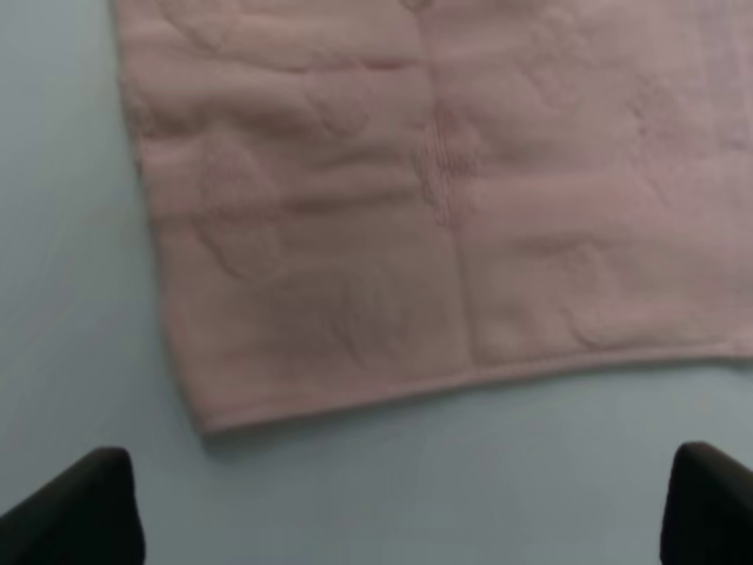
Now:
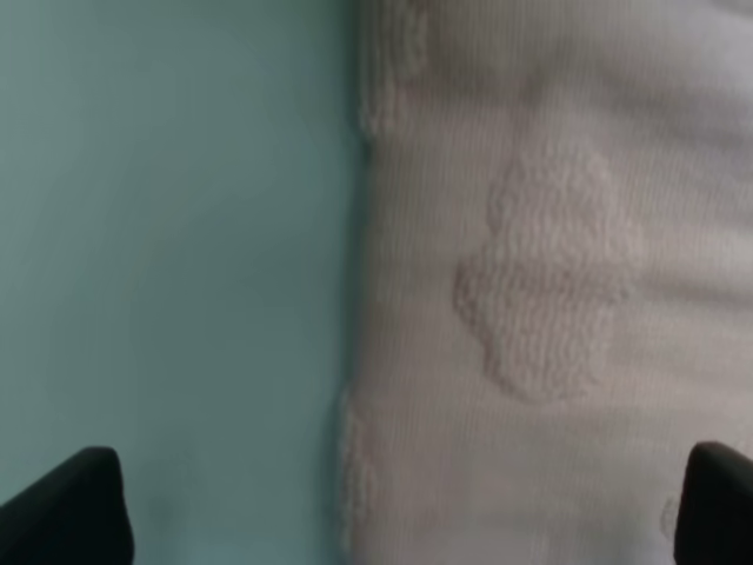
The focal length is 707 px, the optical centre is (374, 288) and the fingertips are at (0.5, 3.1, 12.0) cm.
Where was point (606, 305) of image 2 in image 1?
[269, 222]
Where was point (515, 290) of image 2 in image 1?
[223, 222]
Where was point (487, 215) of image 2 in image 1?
[198, 186]
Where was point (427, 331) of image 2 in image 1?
[187, 252]
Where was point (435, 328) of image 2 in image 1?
[190, 250]
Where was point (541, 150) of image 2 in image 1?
[216, 152]
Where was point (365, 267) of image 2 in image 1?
[150, 228]
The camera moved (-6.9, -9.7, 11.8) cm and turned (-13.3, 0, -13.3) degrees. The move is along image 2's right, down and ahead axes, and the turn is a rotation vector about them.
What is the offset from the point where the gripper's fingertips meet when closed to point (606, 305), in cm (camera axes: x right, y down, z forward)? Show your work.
Match in image 1: (269, 222)
Lens distortion: small
Without the rotation = (269, 222) rotated by (13.3, 0, 13.3) degrees = (302, 27)
Parallax in x = 302 - 606 = -304 px
Pixels from centre = 302 - 374 = -72 px
Depth = (focal length * move right - pixels from centre * move ahead) / parallax = (707 * (-6.9) - (-72) * 11.8) / (-304) = (-4878.3 - (-849.6)) / (-304) = -4028.7 / (-304) = 13.3 cm
Right of the camera = (x - centre x) * depth / focal length = (606 - 374) * 13.3 / 707 = 4.4 cm
Down from the camera = (y - centre y) * depth / focal length = (305 - 288) * 13.3 / 707 = 0.3 cm
Offset = (right, down, depth) - fingertips = (4.4, 0.3, 13.3) - (0.5, 3.1, 12.0) = (3.9, -2.8, 1.3) cm
Would closing now pinch that exact spot? no
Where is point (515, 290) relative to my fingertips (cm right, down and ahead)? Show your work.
Match in image 1: (223, 222)
Lens distortion: small
Without the rotation = (223, 222) rotated by (13.3, 0, 13.3) degrees = (255, 15)
Parallax in y = 15 - 290 = -275 px
Pixels from centre = 15 - 288 = -273 px
Depth = (focal length * move down - pixels from centre * move ahead) / parallax = (707 * (-9.7) - (-273) * 11.8) / (-275) = (-6857.9 - (-3221.4)) / (-275) = -3636.5 / (-275) = 13.2 cm
Right of the camera = (x - centre x) * depth / focal length = (515 - 374) * 13.2 / 707 = 2.6 cm
Down from the camera = (y - centre y) * depth / focal length = (290 - 288) * 13.2 / 707 = 0.0 cm
Offset = (right, down, depth) - fingertips = (2.6, 0.0, 13.2) - (0.5, 3.1, 12.0) = (2.1, -3.1, 1.2) cm
Would closing now pinch that exact spot? no
